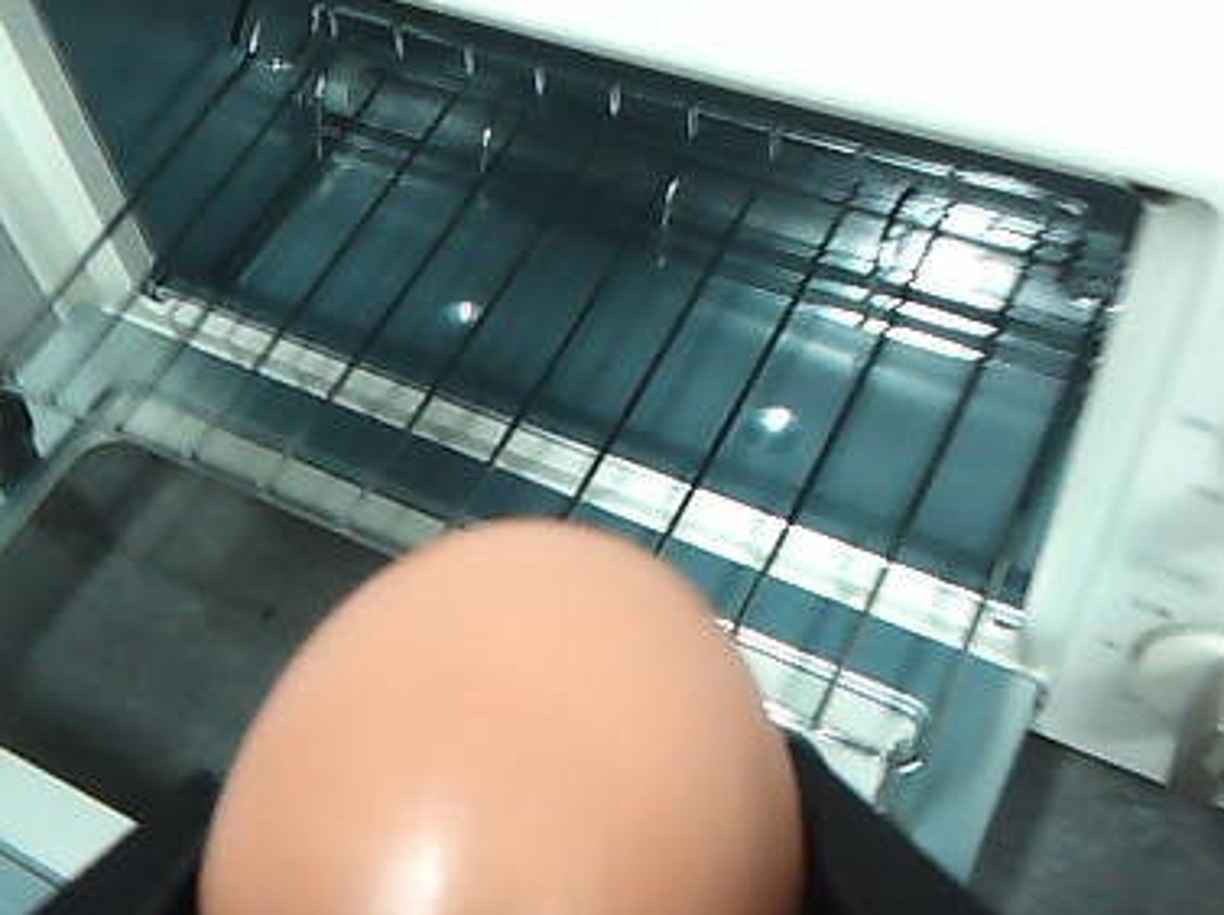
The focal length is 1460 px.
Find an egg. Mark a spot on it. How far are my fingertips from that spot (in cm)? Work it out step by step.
Where the fingertips would meet: at (501, 804), depth ~ 12.3 cm
Egg: at (504, 877), depth ~ 8.8 cm
Forward = object depth - fingertip depth = 8.8 - 12.3 = -3.5 cm
Right of the fingertips ~ 0.0 cm
Down from the fingertips ~ -0.4 cm
Straight-line distance = sqrt(forward**2 + right**2 + down**2) = sqrt((-3.5)**2 + 0.0**2 + (-0.4)**2) = 3.5 cm
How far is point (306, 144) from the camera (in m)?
0.476
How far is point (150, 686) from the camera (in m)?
0.406
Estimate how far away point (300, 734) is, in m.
0.099
